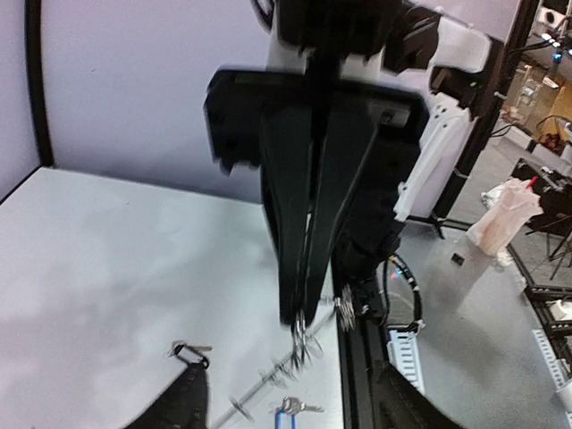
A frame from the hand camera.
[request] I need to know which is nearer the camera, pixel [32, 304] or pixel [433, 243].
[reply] Between pixel [32, 304] and pixel [433, 243], the one closer to the camera is pixel [32, 304].
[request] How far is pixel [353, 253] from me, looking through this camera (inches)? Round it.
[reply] From where the picture was taken, pixel [353, 253] is about 19in away.
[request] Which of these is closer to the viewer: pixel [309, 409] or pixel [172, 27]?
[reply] For pixel [309, 409] versus pixel [172, 27], closer to the camera is pixel [309, 409].
